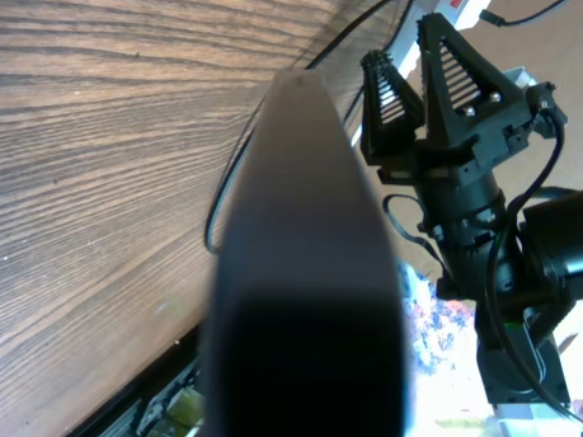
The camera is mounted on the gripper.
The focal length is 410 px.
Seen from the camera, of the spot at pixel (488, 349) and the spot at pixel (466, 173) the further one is the spot at pixel (488, 349).
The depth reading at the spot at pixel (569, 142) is 70.4 cm.
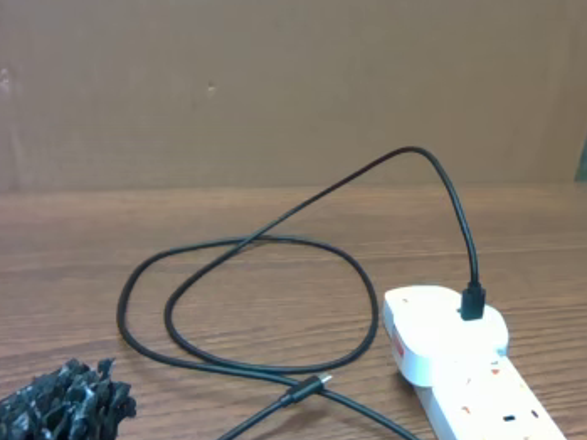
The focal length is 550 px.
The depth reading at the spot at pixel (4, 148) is 59.1 cm.
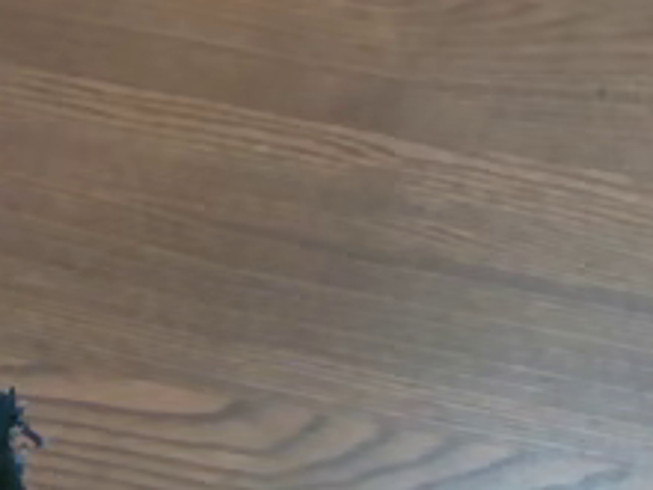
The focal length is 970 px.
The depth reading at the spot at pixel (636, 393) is 46.2 cm.
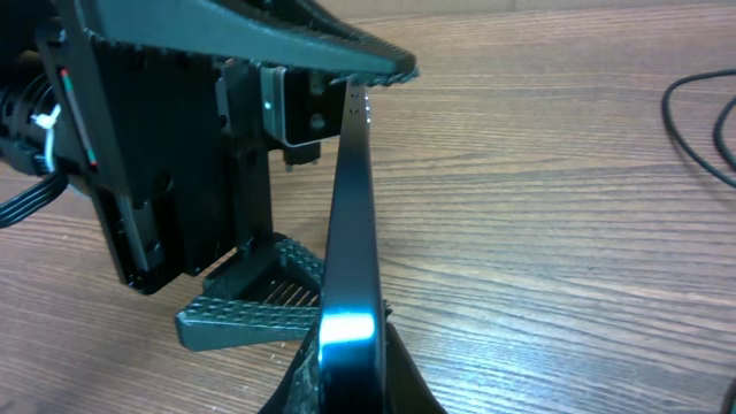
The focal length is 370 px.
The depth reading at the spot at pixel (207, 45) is 9.0 cm.
